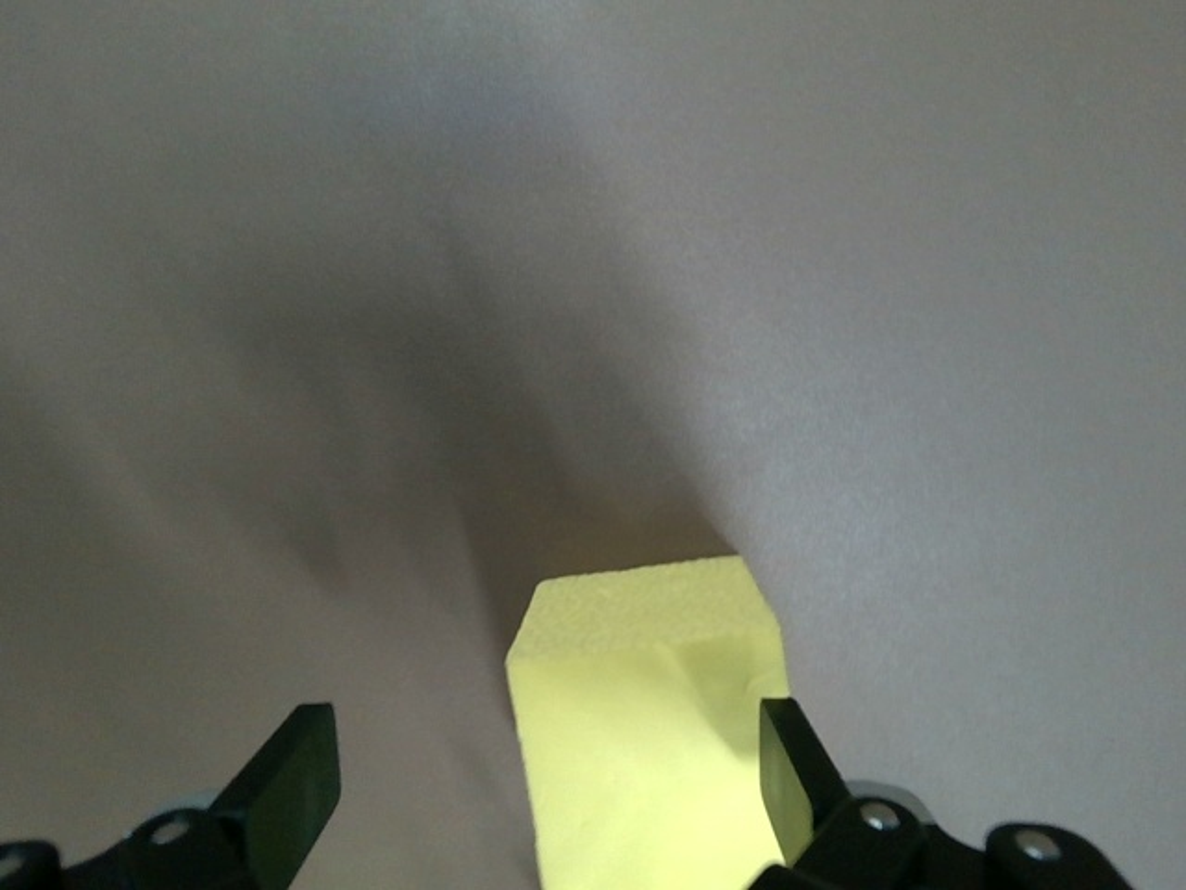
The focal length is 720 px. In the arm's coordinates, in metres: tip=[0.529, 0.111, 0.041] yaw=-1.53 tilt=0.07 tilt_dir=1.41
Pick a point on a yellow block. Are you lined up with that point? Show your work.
Yellow block: pixel (640, 672)
Going straight down, the gripper lands at: (550, 709)
Error right in the picture ~ 0.021 m
Error up in the picture ~ 0.015 m
Picture right, in the arm's axes = (cos(yaw), sin(yaw)) = (cos(-1.53), sin(-1.53)) = (0.041, -0.999)
Picture up, in the arm's axes = (-sin(yaw), cos(yaw)) = (0.999, 0.041)
Move = error right * picture right + error up * picture up = 0.021 * (0.041, -0.999) + 0.015 * (0.999, 0.041) = (0.016, -0.020) m
Goal = tip + move = (0.529, 0.111) + (0.016, -0.020) = (0.545, 0.091) m
Distance to move = sqrt(0.016**2 + (-0.020)**2) = 0.026 m
Lined up (within 0.02 m)? 0.026 >= 0.02, so no
